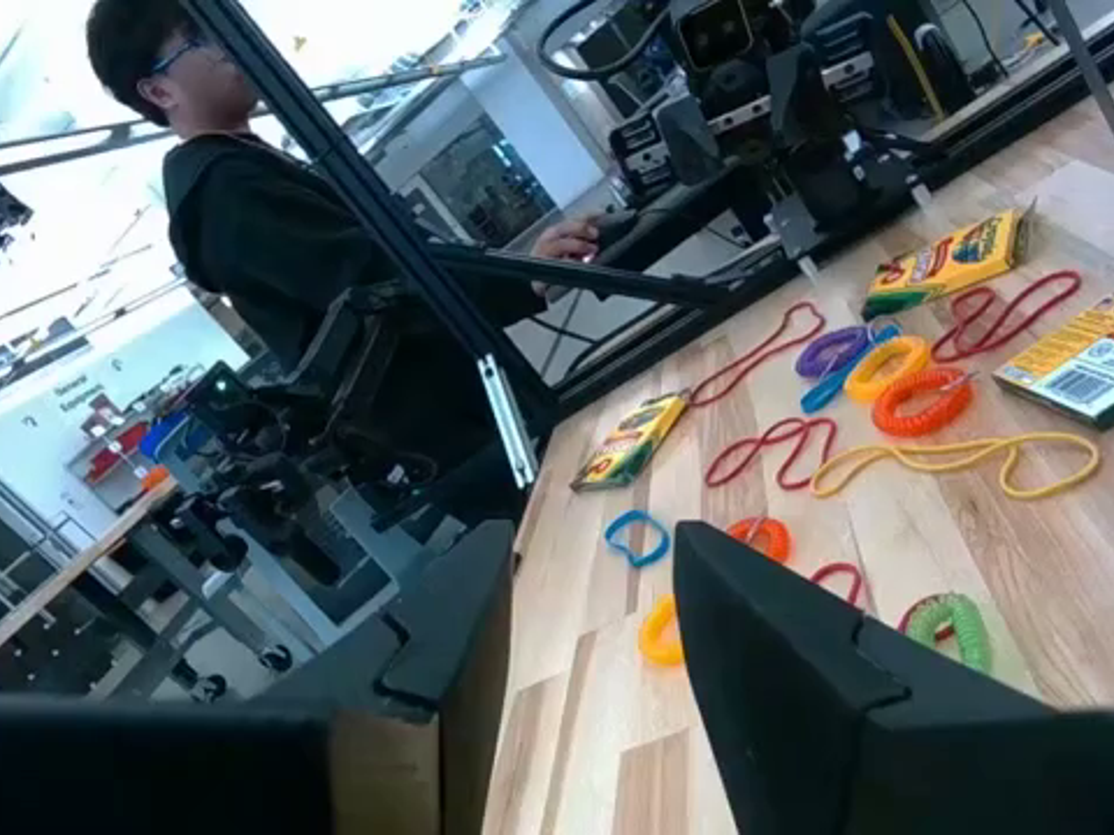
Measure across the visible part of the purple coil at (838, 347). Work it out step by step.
True size: about 5.1 cm
Edges: (797, 368), (866, 334)
Apparent size = sqrt((866 - 797)^2 + (368 - 334)^2) = 77 px
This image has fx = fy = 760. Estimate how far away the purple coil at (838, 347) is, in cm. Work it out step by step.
Depth = focal length * true size / apparent size = 760 * 5.1 / 77 = 50.3 cm
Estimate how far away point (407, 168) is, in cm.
450.4
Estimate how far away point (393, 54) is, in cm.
430.2
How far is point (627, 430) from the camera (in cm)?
65.3
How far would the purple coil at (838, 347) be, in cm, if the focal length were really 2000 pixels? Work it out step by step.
Depth = focal length * true size / apparent size = 2000 * 5.1 / 77 = 132.5 cm
